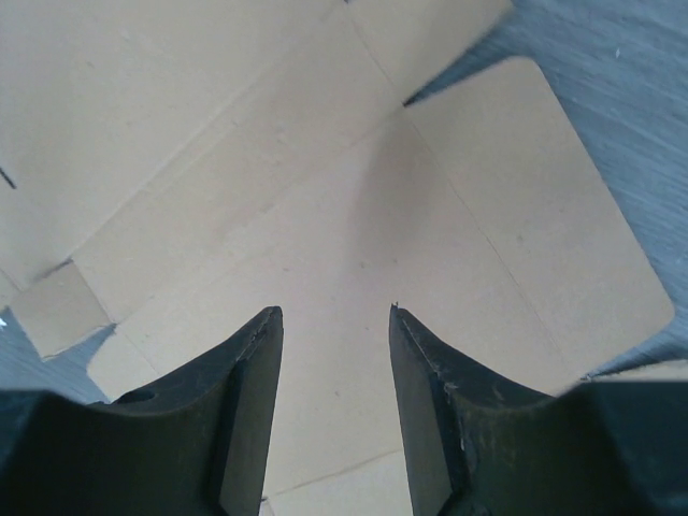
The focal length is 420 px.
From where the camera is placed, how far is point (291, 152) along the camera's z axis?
23.3cm

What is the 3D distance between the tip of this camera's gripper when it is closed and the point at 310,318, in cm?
12.0

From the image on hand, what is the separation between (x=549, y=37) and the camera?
0.186 metres

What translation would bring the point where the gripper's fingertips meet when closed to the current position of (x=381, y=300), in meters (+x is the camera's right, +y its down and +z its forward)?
(0.027, 0.004, 0.101)

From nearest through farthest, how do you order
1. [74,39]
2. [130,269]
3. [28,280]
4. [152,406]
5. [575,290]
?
[152,406] < [575,290] < [74,39] < [130,269] < [28,280]

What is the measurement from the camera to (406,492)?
296 mm

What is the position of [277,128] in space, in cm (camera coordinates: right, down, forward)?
(-3.3, -7.4, 23.1)

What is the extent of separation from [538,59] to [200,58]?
0.171 m

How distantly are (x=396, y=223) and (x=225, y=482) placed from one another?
0.174 m

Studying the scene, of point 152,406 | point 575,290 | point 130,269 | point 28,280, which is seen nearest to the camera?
point 152,406

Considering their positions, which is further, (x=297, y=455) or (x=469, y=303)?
(x=297, y=455)

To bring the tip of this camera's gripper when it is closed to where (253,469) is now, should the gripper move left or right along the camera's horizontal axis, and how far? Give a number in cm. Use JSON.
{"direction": "left", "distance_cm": 1.9}

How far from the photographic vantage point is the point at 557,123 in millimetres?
196

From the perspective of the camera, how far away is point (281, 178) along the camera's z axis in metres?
0.240

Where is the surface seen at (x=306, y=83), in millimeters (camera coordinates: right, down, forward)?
(-16, -93, 219)

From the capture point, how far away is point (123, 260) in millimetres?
290

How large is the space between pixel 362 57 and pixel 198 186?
0.398 feet

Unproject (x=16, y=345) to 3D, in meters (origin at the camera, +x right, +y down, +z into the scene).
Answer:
(-0.270, 0.069, 0.350)

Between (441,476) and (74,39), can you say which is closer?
(441,476)

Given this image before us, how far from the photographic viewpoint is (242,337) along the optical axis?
11.2 cm

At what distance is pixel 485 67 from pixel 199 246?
7.56 inches

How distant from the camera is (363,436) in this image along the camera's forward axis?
0.948 feet

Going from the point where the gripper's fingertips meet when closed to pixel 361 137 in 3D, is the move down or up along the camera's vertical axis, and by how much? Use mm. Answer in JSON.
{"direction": "up", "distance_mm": 84}

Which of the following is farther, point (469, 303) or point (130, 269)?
point (130, 269)

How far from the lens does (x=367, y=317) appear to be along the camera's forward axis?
25.7 centimetres

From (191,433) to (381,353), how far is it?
8.20 inches

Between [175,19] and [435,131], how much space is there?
0.497ft
